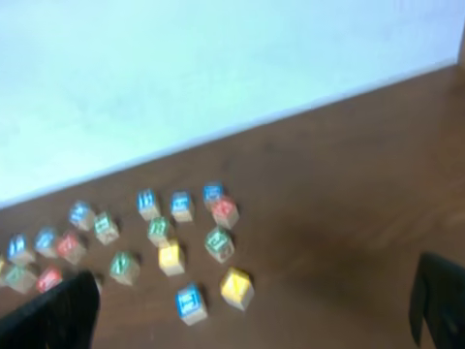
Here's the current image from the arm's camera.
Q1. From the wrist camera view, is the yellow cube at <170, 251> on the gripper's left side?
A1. Yes

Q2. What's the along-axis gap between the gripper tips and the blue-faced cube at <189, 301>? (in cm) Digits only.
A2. 22.9

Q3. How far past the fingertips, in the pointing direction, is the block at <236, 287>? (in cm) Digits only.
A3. 23.7

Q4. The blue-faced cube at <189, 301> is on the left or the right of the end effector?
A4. left

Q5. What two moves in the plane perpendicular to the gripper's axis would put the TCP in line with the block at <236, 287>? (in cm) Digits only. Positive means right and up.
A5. (-1.3, -23.3)

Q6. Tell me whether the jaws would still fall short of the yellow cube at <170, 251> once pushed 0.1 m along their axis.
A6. Yes

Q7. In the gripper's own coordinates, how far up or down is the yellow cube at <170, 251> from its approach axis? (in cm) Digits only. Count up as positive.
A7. -22.9

